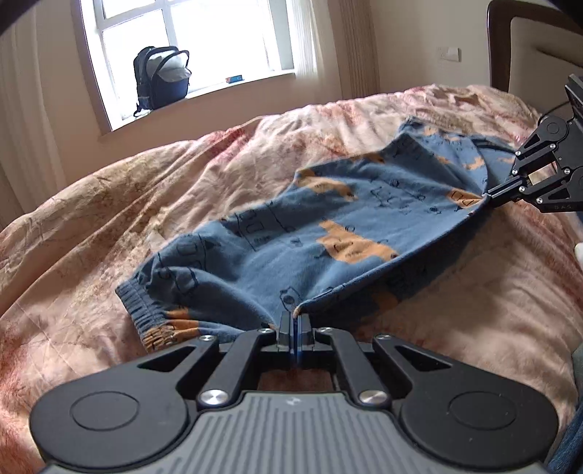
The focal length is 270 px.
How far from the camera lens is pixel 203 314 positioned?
17.7cm

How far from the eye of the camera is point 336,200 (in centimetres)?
29.8

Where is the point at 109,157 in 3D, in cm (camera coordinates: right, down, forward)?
(-110.7, -57.1, 126.9)

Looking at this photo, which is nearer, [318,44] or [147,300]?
[147,300]

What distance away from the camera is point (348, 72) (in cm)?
153.6

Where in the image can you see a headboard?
(525, 44)

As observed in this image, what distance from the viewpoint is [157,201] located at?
13.37 inches

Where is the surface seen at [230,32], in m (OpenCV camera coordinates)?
(-0.560, -1.944, 1.747)

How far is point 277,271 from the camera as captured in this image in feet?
0.711

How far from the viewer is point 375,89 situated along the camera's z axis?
5.531ft

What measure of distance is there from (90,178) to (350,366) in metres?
0.482

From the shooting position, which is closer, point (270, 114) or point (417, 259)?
point (417, 259)

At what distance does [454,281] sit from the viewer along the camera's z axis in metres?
0.204

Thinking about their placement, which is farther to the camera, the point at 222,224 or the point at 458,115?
the point at 458,115

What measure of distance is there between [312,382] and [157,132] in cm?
167.6

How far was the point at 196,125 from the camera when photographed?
4.816 feet

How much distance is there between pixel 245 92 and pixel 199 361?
1.796 meters

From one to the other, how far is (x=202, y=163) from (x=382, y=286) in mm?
341
